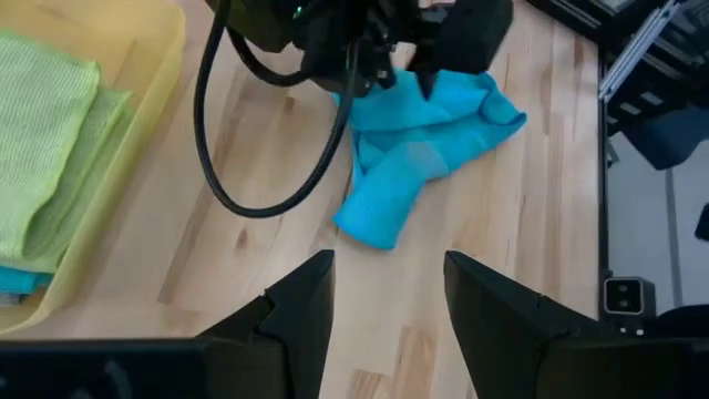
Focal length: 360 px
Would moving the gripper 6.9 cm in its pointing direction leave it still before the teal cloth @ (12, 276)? yes
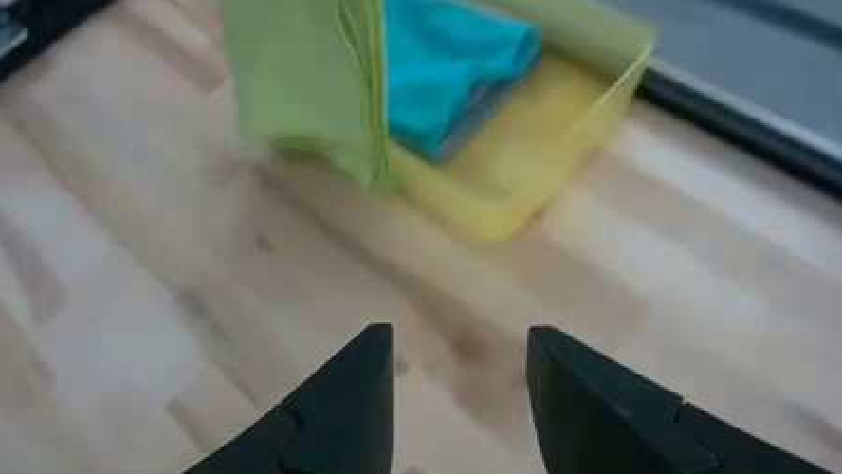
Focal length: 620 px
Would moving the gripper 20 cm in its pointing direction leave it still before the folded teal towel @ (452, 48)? yes
